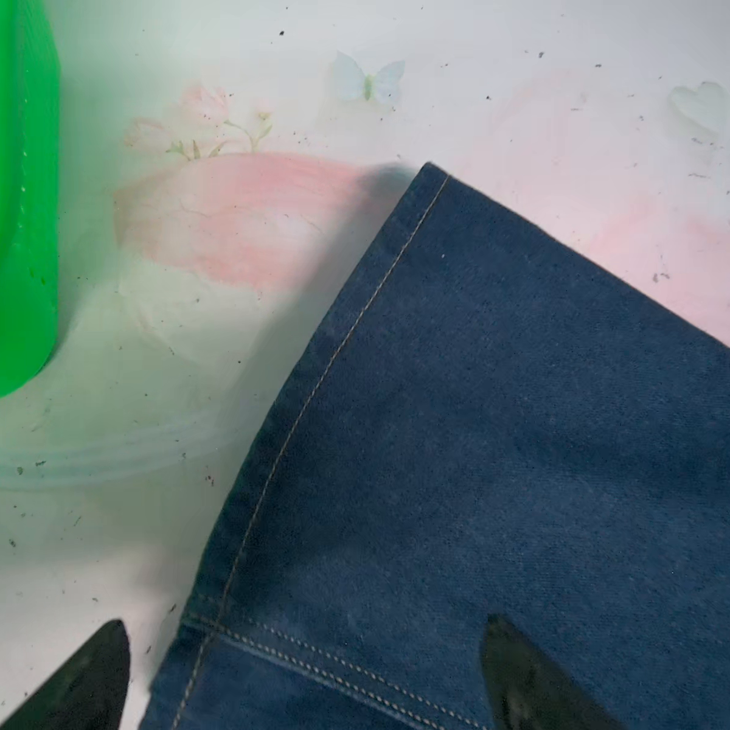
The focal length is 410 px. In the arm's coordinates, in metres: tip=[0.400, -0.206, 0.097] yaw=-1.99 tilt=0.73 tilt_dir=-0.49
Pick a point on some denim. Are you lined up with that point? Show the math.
Denim: at (555, 474)
Going straight down, the gripper lands at: (299, 564)
Gap right in the picture ≈ 0.103 m
Gap up in the picture ≈ 0.031 m
Picture right, in the arm's axes = (cos(yaw), sin(yaw)) = (cos(-1.99), sin(-1.99)) = (-0.407, -0.913)
Picture up, in the arm's axes = (-sin(yaw), cos(yaw)) = (0.913, -0.407)
Move = gap right · picture right + gap up · picture up = 0.103 · (-0.407, -0.913) + 0.031 · (0.913, -0.407) = (-0.014, -0.107) m
New position = tip + move = (0.400, -0.206) + (-0.014, -0.107) = (0.386, -0.313) m
Length of the move = √((-0.014)² + (-0.107)²) = 0.108 m
Lined up (within 0.02 m)? 0.108 ≥ 0.02, so no
